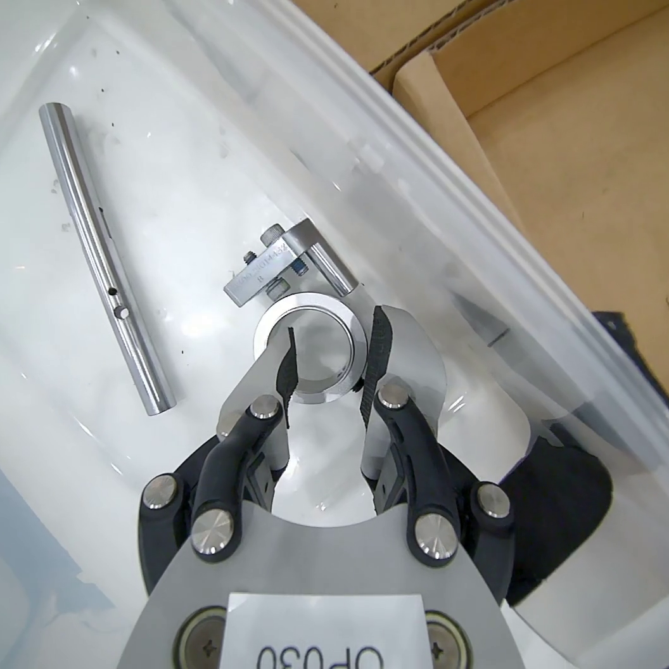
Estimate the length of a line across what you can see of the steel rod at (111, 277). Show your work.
True size ≈ 15.3 cm
Opposite edges: (48, 103), (160, 412)
Apparent size = √((160 − 48)² + (412 − 103)²) = 329 px
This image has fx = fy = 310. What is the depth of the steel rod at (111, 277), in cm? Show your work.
Distance = focal length × true size ÷ apparent size = 310 × 15.3 ÷ 329 = 14.4 cm
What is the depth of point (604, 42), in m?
0.105
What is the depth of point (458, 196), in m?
0.059
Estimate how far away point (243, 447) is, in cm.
7.7
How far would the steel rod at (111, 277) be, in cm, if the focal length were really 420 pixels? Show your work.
Distance = focal length × true size ÷ apparent size = 420 × 15.3 ÷ 329 = 19.5 cm
